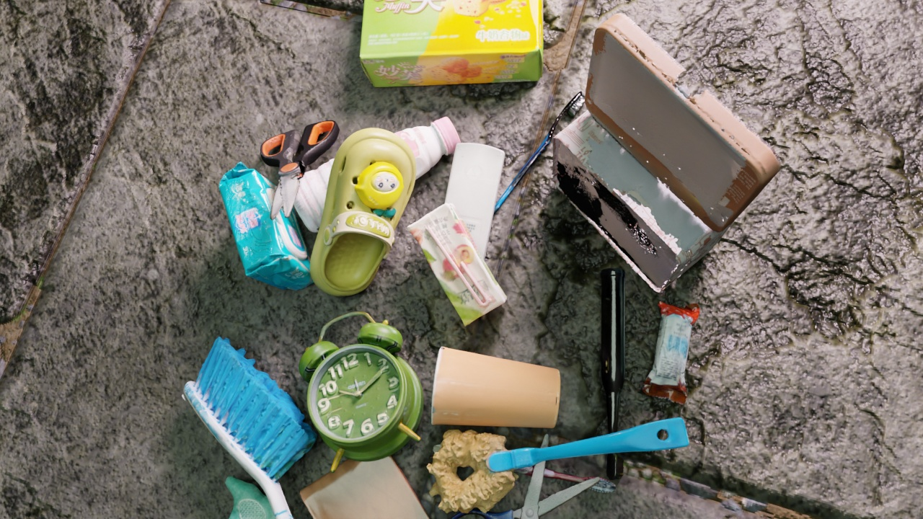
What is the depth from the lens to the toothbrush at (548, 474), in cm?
66.6
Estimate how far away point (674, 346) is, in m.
0.661
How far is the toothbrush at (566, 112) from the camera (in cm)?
75.5
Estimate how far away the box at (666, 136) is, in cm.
60.7
